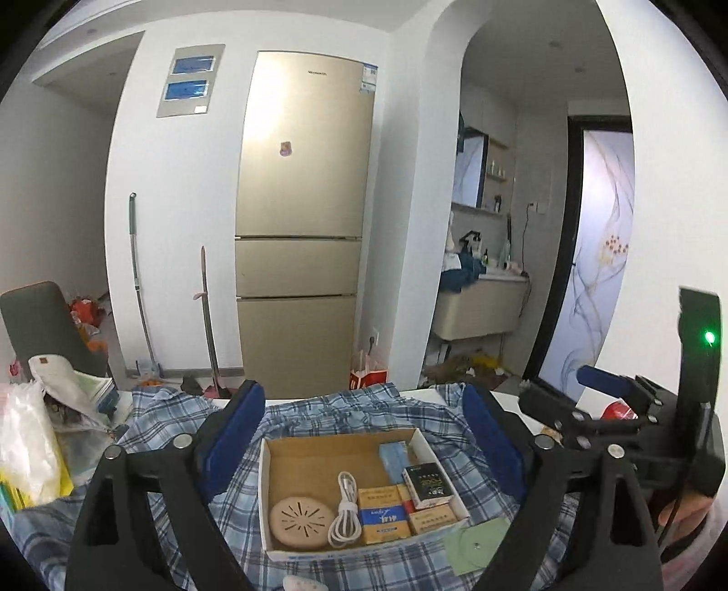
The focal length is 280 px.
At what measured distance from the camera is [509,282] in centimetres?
161.6

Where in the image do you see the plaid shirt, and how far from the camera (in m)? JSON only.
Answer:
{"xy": [346, 409], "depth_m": 0.485}

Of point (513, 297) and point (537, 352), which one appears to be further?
point (537, 352)

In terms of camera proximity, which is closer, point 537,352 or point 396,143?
point 396,143

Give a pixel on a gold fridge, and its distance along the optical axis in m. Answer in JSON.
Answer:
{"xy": [300, 218], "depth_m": 1.037}

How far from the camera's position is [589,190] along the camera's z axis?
4.334 ft

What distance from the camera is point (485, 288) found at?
154.9 cm

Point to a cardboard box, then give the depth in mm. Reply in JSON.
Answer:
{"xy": [319, 455], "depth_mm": 378}

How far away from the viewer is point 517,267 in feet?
5.929

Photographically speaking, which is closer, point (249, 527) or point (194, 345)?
point (249, 527)

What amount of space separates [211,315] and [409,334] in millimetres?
1165

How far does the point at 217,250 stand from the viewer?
1.392 meters

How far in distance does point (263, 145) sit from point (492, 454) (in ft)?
3.666

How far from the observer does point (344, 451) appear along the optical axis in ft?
1.268

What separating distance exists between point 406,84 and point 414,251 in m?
0.965

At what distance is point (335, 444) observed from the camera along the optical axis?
14.97 inches

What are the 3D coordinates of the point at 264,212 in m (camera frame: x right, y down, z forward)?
(-0.381, -0.361, 0.977)

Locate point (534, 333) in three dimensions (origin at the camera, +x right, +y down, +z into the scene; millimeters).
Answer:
(1324, 208, 1876)

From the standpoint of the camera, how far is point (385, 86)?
1.374 metres

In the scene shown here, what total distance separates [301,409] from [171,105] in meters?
1.707
